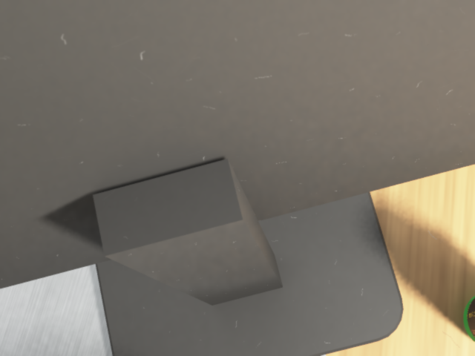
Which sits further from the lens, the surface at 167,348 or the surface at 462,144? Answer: The surface at 167,348.
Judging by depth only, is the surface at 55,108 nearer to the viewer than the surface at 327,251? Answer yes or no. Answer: Yes.
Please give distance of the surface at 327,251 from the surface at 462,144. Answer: 19.8 cm.
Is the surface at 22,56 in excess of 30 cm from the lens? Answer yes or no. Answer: No.
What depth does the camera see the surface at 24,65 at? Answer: 17.0 cm.
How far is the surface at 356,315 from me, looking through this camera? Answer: 51.6 cm.
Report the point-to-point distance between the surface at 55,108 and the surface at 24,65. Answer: 2.8 cm.
